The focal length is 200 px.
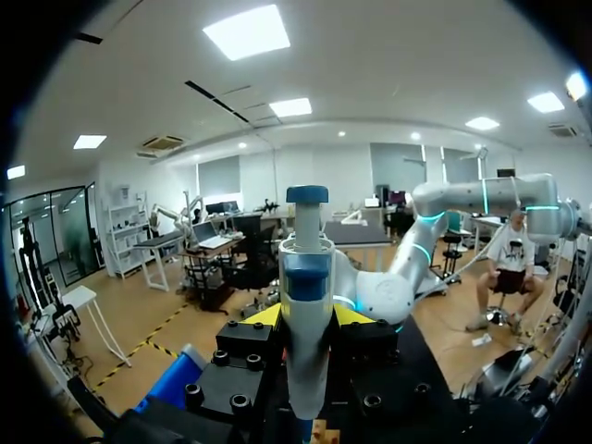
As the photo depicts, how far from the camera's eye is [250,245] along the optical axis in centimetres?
193.2

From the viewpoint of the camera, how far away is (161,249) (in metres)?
4.068

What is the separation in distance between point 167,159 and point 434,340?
232.59 inches

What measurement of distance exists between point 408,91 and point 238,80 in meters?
2.193

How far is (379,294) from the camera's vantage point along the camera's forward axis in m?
0.301

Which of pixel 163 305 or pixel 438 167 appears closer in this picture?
pixel 163 305

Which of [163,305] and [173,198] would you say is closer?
[163,305]

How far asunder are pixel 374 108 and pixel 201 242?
129.20 inches

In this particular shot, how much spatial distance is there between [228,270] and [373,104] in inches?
121.84

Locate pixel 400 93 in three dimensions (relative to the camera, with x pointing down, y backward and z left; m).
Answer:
(-1.950, -2.039, -1.336)

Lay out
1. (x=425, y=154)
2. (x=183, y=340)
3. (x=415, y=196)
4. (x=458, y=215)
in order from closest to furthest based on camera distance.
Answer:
(x=415, y=196) → (x=183, y=340) → (x=458, y=215) → (x=425, y=154)

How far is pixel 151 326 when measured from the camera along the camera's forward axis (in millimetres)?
1514

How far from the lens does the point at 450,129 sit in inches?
115.16

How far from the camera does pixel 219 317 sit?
1.861m

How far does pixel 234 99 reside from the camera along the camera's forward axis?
2096 millimetres

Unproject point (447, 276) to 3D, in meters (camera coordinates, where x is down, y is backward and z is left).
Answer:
(0.626, -2.185, -1.983)

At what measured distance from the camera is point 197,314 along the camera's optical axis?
1.885 metres

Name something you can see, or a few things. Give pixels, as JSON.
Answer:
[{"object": "pipette", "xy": [305, 278]}]
